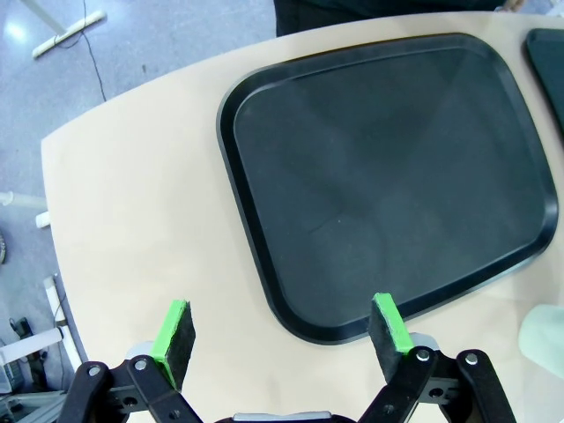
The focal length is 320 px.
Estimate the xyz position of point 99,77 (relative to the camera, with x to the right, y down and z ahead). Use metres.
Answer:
(-0.861, -0.665, 1.232)

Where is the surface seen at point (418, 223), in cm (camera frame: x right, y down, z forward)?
(13.1, 0.5, 28.5)

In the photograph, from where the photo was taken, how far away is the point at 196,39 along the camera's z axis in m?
1.217

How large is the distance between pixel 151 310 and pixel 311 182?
0.199 m

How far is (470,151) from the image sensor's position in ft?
0.945

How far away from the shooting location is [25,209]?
3.997 ft

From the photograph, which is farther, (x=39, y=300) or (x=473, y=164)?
(x=39, y=300)

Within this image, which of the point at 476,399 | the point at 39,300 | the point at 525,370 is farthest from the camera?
the point at 39,300

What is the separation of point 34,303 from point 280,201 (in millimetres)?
1561

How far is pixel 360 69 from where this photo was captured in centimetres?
29.6

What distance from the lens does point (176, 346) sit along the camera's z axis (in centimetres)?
11.2

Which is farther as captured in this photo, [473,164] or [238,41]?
[238,41]

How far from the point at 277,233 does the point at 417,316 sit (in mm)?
153

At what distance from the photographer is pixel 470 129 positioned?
0.950ft

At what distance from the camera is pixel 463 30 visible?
300 mm

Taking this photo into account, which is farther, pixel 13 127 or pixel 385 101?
pixel 13 127

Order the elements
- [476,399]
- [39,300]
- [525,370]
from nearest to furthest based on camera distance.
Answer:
[476,399]
[525,370]
[39,300]

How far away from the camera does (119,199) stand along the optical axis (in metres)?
0.296

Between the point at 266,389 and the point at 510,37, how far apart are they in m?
0.527

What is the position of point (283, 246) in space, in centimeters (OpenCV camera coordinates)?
(0.2, 2.6, 28.6)

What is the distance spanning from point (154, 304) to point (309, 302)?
5.93 inches

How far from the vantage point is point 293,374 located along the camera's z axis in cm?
28.2

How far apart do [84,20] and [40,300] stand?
1.454 m
